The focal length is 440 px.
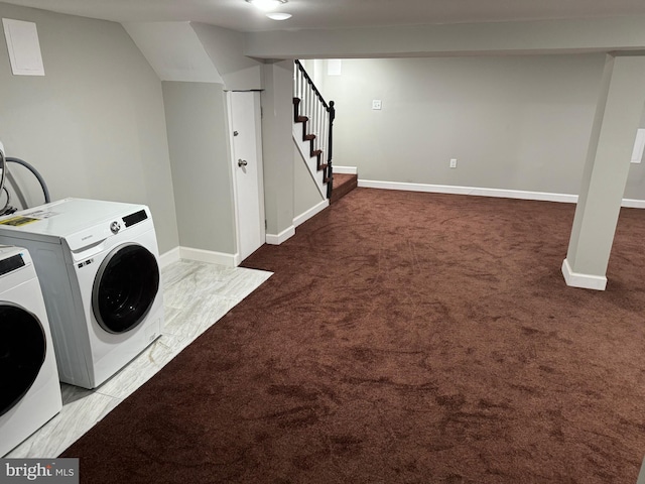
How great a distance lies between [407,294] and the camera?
3480 mm

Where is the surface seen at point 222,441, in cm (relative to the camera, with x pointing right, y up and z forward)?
(-46, -92, 204)

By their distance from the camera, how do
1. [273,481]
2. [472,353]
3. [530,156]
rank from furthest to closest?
[530,156]
[472,353]
[273,481]

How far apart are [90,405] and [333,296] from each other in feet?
5.81

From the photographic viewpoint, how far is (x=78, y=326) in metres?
2.21

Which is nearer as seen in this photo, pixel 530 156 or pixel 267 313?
pixel 267 313

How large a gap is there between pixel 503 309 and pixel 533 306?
256 millimetres

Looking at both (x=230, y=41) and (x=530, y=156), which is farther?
(x=530, y=156)

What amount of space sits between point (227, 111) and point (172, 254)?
4.58 ft

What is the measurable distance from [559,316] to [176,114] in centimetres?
337

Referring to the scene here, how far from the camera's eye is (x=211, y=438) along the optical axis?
6.77ft

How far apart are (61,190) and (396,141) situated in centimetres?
488

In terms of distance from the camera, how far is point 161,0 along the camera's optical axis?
2205mm

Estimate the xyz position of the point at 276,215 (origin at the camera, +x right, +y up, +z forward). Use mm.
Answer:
(-458, 267, 4406)

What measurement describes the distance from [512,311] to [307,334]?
5.05 feet

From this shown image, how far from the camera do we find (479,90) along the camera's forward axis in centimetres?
612

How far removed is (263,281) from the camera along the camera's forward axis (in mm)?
3674

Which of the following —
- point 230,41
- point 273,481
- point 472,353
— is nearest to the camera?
point 273,481

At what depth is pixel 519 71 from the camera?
589 centimetres

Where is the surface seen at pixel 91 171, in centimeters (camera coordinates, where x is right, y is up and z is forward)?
(-162, 49, 308)

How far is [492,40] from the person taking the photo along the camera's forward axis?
9.68 ft

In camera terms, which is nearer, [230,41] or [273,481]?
[273,481]

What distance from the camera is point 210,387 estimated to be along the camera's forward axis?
2.40 m
